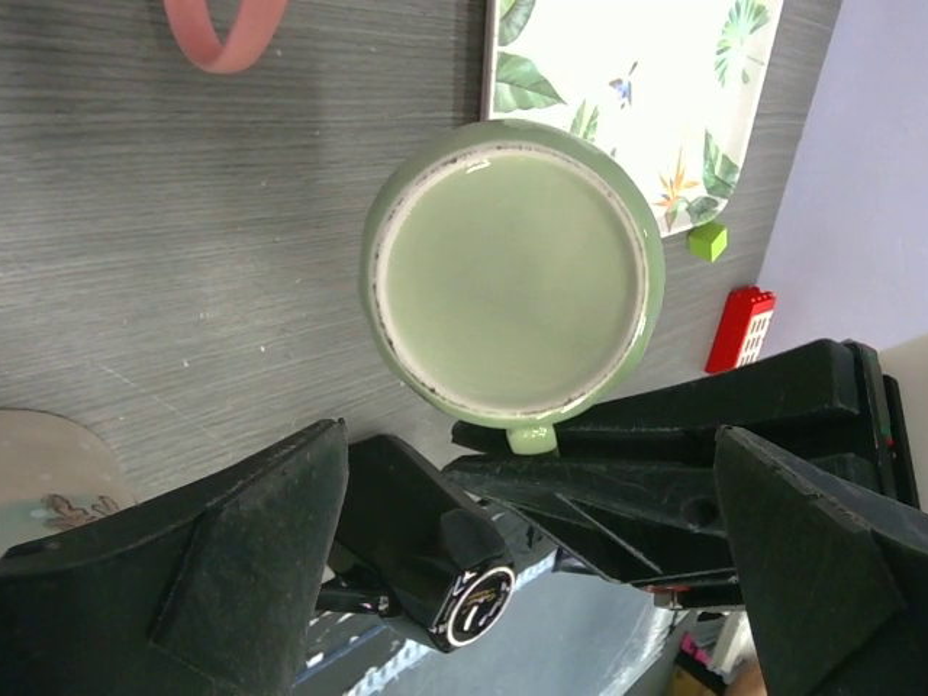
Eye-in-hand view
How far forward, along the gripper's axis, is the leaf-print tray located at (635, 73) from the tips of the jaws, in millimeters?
Something like 323 mm.
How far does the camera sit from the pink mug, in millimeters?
I'd estimate 193 mm.
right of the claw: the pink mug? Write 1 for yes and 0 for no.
0
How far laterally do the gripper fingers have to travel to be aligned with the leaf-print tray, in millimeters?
Roughly 67 mm right.
